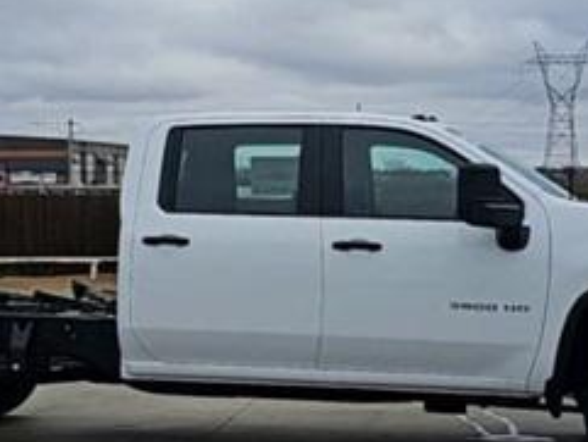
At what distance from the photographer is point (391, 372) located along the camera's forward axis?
29.0ft

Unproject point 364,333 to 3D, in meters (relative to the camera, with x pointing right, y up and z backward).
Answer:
(0.40, -0.63, -8.79)

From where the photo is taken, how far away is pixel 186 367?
9043 mm

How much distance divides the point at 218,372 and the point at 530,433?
9.53 ft

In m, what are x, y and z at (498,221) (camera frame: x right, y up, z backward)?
(1.11, 0.00, -8.57)

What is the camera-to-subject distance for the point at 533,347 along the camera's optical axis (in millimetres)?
8690

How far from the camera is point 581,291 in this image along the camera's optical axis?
866 cm

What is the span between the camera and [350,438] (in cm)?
1069

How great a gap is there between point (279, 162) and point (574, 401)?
2300 millimetres

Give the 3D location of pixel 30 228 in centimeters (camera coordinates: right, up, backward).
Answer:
(-682, -19, -4037)

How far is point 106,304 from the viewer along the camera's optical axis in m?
9.99

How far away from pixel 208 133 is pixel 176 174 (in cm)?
32

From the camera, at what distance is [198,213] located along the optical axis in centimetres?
905

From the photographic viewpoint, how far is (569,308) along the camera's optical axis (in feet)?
28.4

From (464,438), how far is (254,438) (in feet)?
4.71

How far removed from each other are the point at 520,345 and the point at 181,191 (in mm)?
2138

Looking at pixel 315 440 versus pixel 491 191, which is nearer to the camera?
pixel 491 191

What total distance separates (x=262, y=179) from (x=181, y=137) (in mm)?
563

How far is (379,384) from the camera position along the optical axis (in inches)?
349
